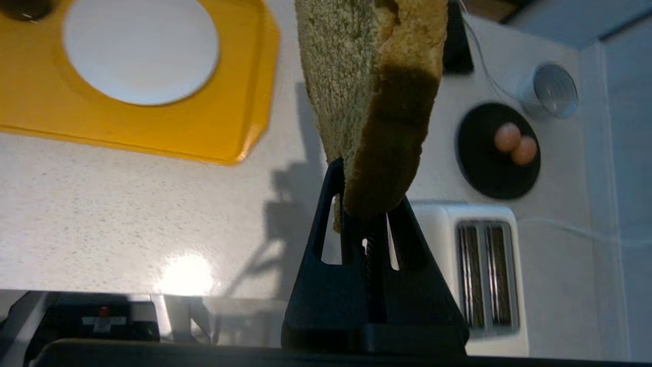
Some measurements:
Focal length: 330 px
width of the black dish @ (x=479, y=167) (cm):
15.2
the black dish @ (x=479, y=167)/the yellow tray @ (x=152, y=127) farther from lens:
black dish
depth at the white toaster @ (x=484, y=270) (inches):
16.7
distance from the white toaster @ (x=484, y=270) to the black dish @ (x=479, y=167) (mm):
231
